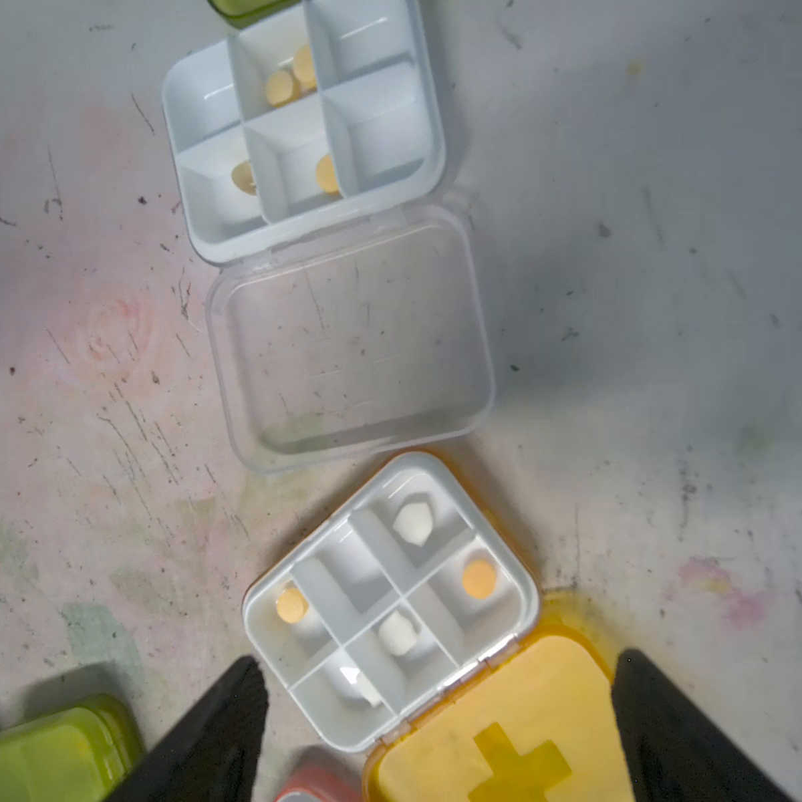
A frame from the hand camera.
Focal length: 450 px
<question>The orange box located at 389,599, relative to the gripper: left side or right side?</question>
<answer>left</answer>
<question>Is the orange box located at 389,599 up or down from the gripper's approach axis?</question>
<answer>down</answer>
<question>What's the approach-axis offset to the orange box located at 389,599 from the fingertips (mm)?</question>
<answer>46</answer>
